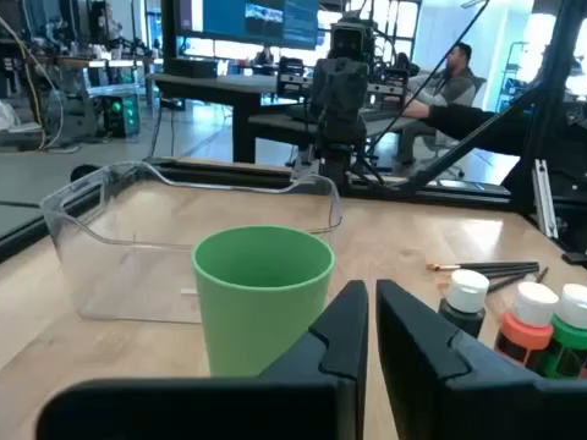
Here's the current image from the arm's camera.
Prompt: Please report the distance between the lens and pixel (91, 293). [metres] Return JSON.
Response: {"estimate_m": 0.367}

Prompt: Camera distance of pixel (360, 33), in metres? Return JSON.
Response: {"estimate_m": 0.528}

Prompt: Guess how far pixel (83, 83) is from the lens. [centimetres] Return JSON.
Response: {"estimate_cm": 422.2}

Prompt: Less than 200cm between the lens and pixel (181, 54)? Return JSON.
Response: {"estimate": true}

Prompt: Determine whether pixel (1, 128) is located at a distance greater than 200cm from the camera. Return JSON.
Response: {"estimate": true}

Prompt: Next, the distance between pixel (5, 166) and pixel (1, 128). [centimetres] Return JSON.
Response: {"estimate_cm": 64.0}

